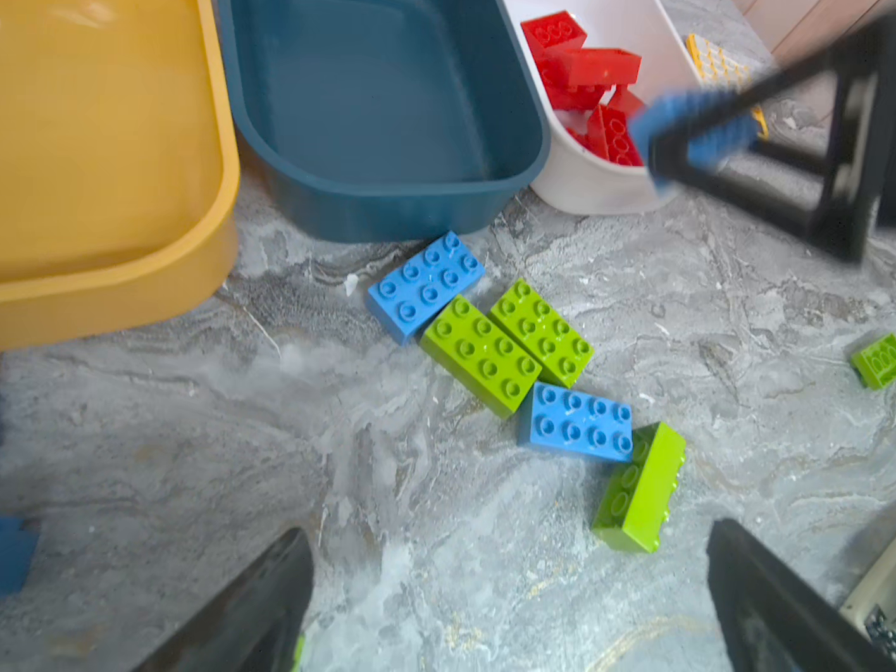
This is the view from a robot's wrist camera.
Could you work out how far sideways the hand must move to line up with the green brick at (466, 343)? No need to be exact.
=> left 1 in
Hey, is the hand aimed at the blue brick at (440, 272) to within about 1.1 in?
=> no
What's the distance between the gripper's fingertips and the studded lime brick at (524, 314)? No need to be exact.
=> 7 in
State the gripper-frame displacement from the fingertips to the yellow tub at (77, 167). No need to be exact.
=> left 9 in, up 2 in, forward 6 in
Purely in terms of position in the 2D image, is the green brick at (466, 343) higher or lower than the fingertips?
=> higher
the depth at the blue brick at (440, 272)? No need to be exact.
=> 10 in
